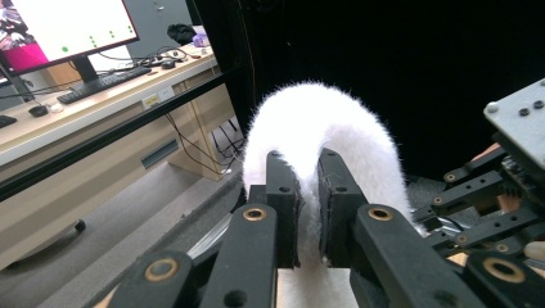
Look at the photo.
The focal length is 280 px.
* **point x=531, y=235 or point x=113, y=270 nearer camera:** point x=531, y=235
* **estimated depth of point x=174, y=238:** 1.41 metres
* **point x=230, y=149 depth (from camera):** 2.01 metres
* **point x=427, y=22 to point x=471, y=103 dist:** 0.35 metres
* **point x=471, y=103 z distance from camera:** 1.06 metres
* **measured depth of point x=427, y=22:** 1.00 metres
* **range to point x=288, y=27:** 1.35 metres
